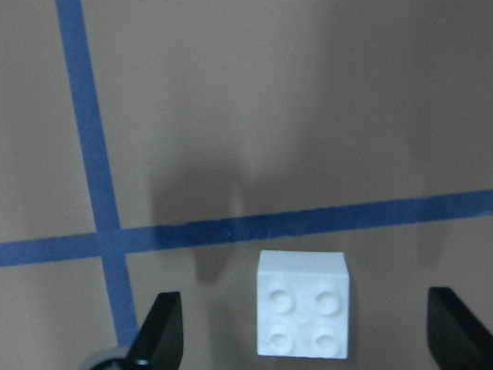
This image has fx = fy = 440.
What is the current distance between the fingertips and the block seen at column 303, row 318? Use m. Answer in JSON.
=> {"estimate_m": 0.009}
